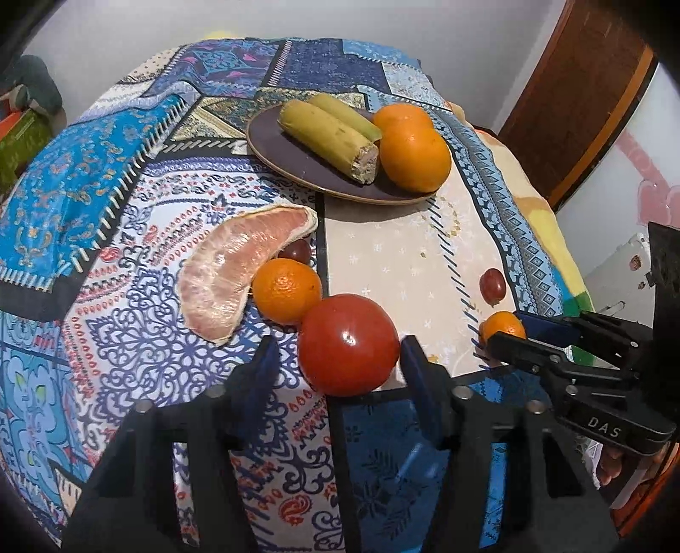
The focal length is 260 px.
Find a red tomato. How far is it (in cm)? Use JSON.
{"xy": [348, 340], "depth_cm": 10.5}
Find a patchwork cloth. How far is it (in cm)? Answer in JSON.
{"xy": [357, 246], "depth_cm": 18.3}
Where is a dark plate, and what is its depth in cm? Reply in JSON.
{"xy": [281, 152], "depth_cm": 20.6}
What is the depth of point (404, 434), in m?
0.12
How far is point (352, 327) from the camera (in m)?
0.11
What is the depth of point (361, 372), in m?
0.10
